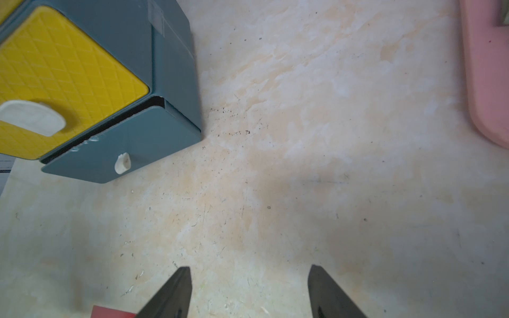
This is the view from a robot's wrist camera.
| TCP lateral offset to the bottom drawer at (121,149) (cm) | 15.2 left |
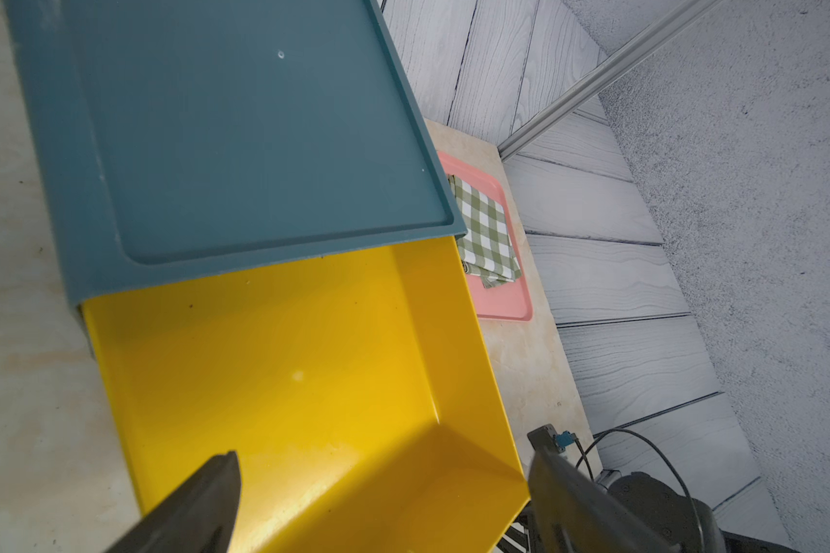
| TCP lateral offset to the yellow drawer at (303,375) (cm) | 4.2 left |
